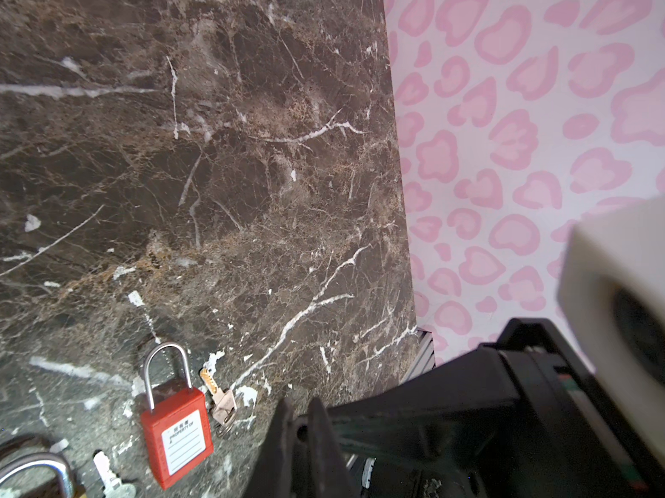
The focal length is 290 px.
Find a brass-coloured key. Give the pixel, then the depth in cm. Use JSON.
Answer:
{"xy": [220, 400], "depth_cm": 22.8}

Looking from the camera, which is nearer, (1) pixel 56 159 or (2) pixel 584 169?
(1) pixel 56 159

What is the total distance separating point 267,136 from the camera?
0.28 m

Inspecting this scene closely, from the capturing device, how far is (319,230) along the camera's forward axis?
1.124ft

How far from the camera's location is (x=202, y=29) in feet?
0.73

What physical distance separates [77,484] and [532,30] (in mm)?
698

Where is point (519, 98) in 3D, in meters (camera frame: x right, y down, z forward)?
(0.292, -0.224, 0.499)

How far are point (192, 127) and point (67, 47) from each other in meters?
0.08

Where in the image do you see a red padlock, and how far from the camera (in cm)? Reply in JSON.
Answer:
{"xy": [179, 437], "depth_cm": 18.3}

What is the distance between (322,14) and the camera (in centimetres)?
35.5

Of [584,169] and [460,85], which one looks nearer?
[584,169]

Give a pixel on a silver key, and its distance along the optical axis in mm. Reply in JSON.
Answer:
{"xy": [112, 482], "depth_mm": 164}

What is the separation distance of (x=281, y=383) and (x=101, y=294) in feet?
0.61

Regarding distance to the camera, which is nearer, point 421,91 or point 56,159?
point 56,159

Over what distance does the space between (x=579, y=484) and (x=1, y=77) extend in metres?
0.28

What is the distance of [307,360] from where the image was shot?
1.063ft

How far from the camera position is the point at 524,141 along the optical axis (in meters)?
0.51

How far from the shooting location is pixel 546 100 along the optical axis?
484mm

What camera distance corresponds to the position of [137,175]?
0.18m

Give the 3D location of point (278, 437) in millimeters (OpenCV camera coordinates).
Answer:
(-14, 46, 73)
